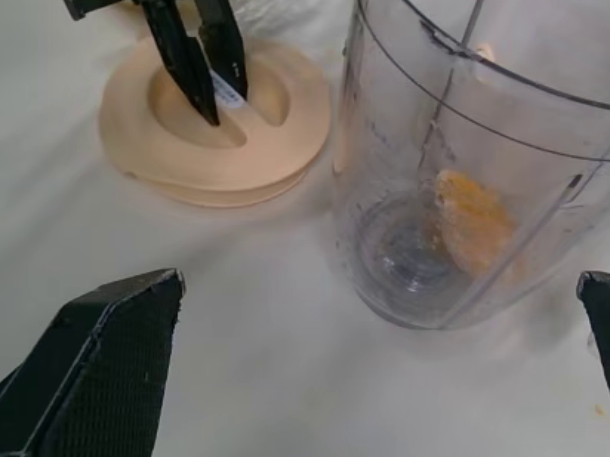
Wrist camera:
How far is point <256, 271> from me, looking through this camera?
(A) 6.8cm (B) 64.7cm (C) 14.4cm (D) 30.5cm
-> D
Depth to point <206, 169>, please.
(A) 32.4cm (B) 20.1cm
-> A
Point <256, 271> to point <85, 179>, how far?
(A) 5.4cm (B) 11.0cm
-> B
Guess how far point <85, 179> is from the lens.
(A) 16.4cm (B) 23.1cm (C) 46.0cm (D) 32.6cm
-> D
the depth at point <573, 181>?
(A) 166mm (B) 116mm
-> A
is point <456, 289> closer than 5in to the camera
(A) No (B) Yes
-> A
